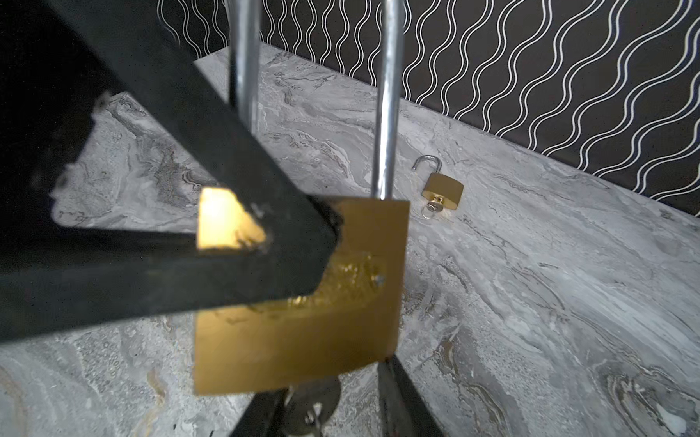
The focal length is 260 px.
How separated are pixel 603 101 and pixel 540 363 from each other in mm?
385

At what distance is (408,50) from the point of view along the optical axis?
0.51 m

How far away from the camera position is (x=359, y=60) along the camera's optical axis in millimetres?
562

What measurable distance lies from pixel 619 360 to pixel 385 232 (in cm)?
34.8

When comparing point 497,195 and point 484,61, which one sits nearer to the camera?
point 497,195

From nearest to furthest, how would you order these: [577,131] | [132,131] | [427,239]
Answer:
1. [427,239]
2. [132,131]
3. [577,131]

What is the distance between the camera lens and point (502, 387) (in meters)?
0.25

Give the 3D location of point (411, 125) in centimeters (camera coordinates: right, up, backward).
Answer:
(10.7, 15.6, -47.1)

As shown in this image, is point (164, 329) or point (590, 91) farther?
point (590, 91)

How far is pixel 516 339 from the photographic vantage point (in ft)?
0.90

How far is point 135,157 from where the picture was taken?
0.36m

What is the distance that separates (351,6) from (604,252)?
55.7 cm

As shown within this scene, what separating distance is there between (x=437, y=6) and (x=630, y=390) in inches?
20.84

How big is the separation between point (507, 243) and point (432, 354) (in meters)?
0.17

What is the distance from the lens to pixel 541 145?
48.7 cm

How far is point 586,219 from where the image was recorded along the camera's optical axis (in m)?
0.38

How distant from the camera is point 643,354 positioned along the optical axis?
280 mm

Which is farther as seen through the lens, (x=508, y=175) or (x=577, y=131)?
(x=577, y=131)

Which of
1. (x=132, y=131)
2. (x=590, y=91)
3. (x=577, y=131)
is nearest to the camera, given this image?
(x=132, y=131)

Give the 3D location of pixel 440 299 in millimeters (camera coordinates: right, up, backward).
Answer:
(96, -81, -288)

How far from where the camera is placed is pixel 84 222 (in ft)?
0.95

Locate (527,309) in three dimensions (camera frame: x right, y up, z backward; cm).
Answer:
(19.0, -9.2, -29.3)

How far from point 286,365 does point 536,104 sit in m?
0.56
